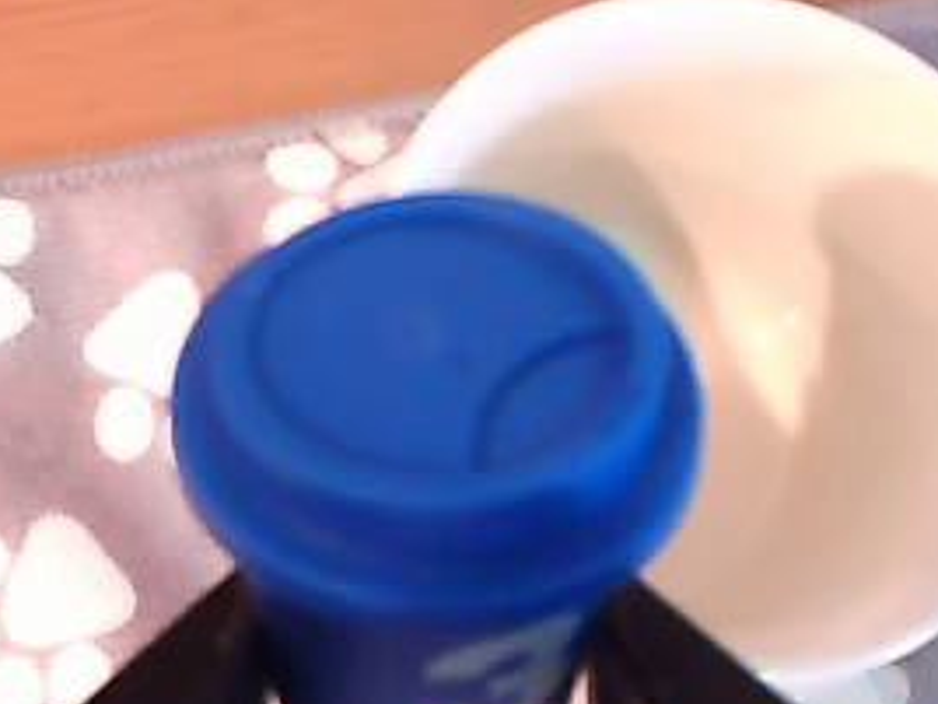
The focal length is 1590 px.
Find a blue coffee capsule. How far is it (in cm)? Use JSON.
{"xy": [435, 404], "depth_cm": 9.3}
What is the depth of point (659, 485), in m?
0.093
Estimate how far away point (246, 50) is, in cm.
28.4
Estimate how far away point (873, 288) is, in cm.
22.9
